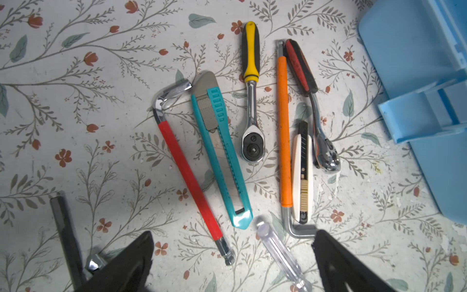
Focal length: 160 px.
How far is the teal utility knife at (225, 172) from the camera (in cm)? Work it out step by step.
Actual size ≈ 15.5 cm
Opposite edges: (201, 76), (239, 228)
Size in pixels = sqrt((239 - 201)^2 + (228 - 76)^2) = 157 px
Depth = focal length * actual size / size in pixels = 160 * 15.5 / 157 = 15.8 cm
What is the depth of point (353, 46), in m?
0.207
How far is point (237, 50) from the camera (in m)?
0.197
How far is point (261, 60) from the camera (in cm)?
19.8
